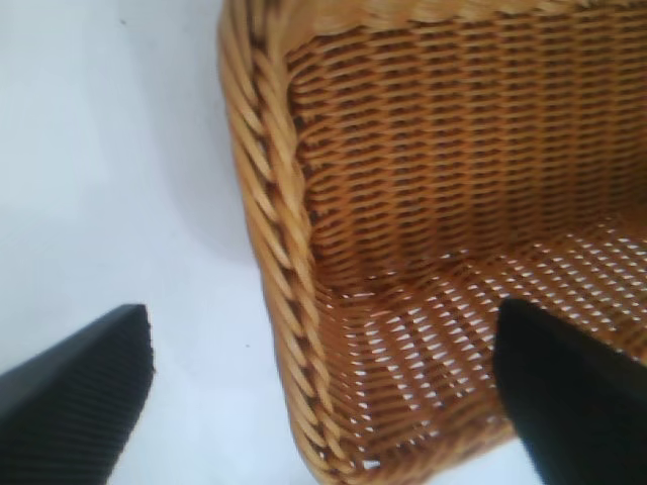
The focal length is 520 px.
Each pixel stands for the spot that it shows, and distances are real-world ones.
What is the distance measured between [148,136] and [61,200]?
4.1 centimetres

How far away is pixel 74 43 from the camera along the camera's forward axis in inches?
7.39

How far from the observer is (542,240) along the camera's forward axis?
0.284 m

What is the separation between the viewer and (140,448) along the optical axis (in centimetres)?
25.5

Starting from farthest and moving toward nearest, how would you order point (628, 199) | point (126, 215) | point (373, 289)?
1. point (628, 199)
2. point (373, 289)
3. point (126, 215)

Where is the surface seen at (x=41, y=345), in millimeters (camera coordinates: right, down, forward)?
(-118, 48, 215)

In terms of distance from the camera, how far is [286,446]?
11.47 inches

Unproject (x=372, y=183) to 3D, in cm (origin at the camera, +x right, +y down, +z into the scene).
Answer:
(1.9, -2.1, 23.8)

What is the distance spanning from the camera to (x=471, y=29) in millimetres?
230

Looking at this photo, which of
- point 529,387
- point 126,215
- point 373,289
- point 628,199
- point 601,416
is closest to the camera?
point 601,416

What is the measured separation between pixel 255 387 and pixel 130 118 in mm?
144

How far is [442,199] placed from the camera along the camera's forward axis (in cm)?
25.5

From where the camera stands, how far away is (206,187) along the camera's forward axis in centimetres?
22.0

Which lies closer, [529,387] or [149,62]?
[529,387]

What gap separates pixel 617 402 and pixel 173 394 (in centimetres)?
21.7

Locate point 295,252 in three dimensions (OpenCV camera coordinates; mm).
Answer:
(-9, 6, 141)

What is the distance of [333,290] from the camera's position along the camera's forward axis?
0.250m

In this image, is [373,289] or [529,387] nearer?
[529,387]

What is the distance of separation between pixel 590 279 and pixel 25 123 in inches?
10.20

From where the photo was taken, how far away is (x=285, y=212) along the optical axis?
0.137 m

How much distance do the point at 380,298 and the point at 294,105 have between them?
10.3 centimetres

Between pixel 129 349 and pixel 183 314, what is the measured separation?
0.135 meters

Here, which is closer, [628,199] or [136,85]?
[136,85]
